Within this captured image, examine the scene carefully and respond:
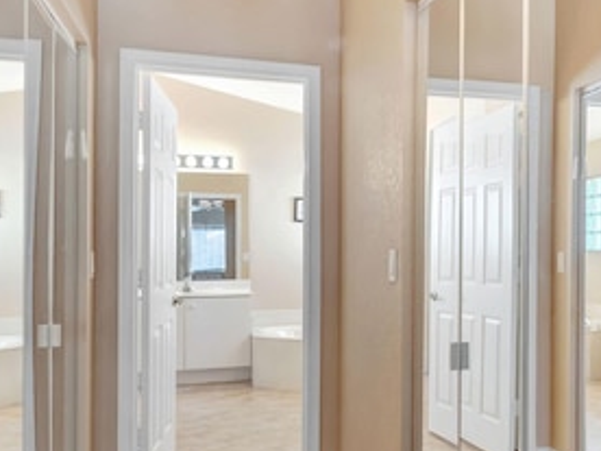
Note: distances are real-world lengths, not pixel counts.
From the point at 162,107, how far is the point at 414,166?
1.76 metres

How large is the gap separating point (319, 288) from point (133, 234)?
864mm

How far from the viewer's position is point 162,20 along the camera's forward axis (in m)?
3.27

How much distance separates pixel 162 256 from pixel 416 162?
1832 mm

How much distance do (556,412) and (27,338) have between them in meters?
1.56

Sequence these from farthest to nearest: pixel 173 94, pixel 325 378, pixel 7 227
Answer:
pixel 173 94 > pixel 325 378 > pixel 7 227

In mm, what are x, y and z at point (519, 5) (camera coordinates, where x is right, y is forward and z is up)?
(537, 1640, 535)

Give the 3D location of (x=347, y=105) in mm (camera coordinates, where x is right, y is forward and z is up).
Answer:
(235, 3246, 555)

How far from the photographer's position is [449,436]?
6.49 ft

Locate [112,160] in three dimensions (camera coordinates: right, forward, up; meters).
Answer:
(-0.79, 3.18, 0.27)

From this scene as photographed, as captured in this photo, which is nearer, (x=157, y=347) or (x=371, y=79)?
(x=371, y=79)

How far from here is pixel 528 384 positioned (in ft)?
5.14

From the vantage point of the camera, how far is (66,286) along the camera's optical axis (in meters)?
2.73

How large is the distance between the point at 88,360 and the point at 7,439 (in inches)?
38.9

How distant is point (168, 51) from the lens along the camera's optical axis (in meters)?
3.27

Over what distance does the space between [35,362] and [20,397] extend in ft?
0.59

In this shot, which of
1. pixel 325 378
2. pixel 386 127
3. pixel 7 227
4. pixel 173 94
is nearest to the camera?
pixel 7 227

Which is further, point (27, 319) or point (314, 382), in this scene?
point (314, 382)

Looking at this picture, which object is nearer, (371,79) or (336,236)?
(371,79)

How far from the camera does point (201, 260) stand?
262 inches

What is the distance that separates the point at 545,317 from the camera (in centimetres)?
149

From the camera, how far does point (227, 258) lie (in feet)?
22.0

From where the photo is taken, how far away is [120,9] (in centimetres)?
324
